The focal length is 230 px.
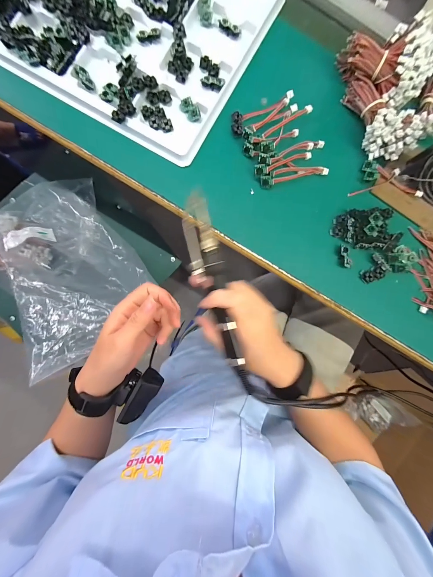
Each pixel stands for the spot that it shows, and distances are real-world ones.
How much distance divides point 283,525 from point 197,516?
0.204ft

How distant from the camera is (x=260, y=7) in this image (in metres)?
0.308

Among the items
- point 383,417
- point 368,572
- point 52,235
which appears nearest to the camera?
point 368,572

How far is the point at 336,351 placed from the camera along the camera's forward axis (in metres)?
0.447

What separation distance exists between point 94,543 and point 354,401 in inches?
41.86

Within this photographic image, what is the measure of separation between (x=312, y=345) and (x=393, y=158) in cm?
32.3

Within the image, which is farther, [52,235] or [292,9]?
[52,235]

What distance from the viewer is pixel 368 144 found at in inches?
11.89

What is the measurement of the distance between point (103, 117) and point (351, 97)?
0.330 metres

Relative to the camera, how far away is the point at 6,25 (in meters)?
0.292

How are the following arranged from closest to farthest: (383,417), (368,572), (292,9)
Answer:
(368,572) < (292,9) < (383,417)

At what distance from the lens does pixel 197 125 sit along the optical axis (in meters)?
0.301

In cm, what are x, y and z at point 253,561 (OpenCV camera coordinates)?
(2.5, 18.1, 15.1)

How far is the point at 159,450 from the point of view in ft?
0.653

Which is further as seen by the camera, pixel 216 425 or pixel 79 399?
pixel 79 399

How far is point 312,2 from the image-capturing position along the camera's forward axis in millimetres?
323

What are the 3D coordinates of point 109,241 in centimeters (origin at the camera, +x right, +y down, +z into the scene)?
(-20.9, -9.2, 44.3)

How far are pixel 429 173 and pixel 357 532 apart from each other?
1.262 ft

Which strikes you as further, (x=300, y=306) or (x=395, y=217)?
(x=300, y=306)

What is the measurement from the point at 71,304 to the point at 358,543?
0.431 metres

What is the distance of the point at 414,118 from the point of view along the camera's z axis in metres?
0.285

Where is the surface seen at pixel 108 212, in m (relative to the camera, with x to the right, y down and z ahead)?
(-0.269, -0.189, 0.568)

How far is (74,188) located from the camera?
0.555 metres
